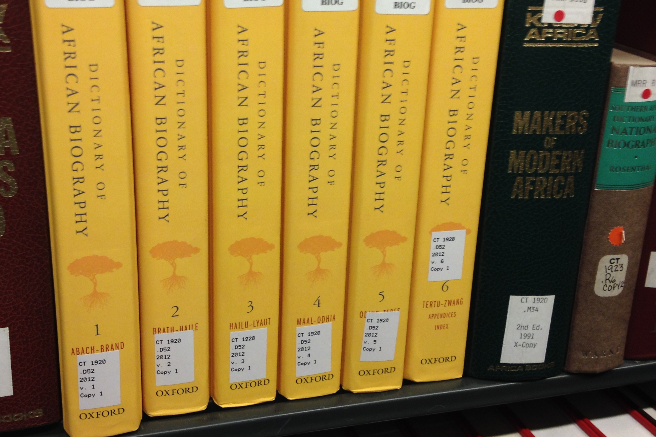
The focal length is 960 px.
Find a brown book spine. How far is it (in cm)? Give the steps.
Location: (618, 211)
Endpoints: (590, 369), (646, 57)
Size in the image = sqrt((646 - 590)^2 + (369 - 57)^2) = 317 px
Actual size: about 21.0 cm
Distance = focal length * actual size / size in the image = 960 * 21.0 / 317 = 63.6 cm
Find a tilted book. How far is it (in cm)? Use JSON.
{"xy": [88, 184], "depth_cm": 54.7}
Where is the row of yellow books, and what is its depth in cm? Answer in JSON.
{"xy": [260, 171], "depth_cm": 57.7}
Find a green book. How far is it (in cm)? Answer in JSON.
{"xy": [539, 177], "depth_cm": 62.2}
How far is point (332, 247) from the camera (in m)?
0.61
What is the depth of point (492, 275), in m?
0.64
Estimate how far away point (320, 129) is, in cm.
57.9
